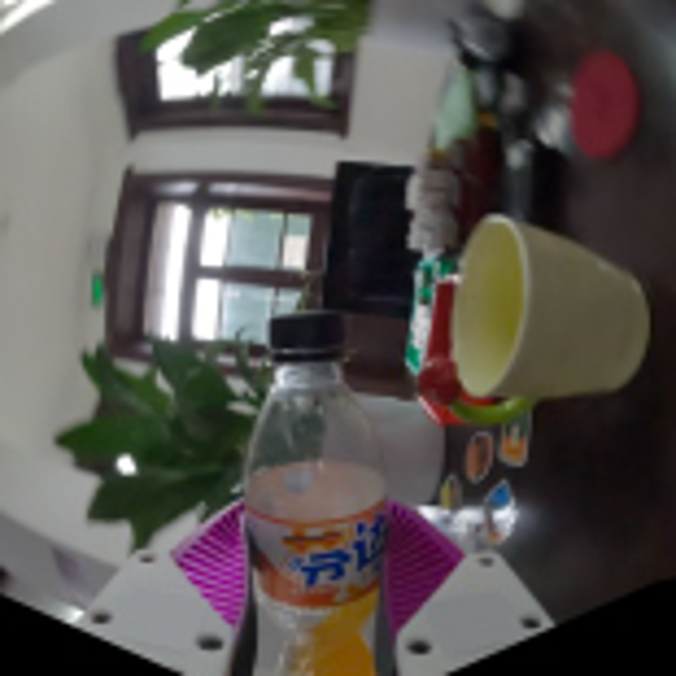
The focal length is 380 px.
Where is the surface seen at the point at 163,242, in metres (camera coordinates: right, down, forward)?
(-1.716, -0.965, 3.420)

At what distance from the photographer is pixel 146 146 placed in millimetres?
3006

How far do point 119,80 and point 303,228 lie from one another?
2.337 metres

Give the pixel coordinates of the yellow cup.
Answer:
(547, 303)

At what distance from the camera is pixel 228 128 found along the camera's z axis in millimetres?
2948

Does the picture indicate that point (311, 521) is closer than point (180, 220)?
Yes

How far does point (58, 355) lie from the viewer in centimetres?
282.9

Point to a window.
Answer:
(228,246)

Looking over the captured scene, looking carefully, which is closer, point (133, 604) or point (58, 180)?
point (133, 604)

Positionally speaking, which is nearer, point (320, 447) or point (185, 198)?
point (320, 447)

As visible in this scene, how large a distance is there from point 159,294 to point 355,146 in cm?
236.4

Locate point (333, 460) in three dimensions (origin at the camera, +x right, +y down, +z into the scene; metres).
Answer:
(-0.001, 0.034, 0.103)

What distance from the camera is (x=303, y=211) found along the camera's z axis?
3338 millimetres

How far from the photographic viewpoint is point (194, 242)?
11.207 ft

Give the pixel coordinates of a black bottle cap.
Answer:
(307,333)

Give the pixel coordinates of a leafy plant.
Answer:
(159, 438)

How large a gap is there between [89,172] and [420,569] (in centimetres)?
387.8

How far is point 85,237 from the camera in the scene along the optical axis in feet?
9.713

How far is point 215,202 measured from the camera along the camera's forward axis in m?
3.332

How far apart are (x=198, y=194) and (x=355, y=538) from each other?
12.222ft

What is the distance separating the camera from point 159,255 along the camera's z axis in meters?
3.449
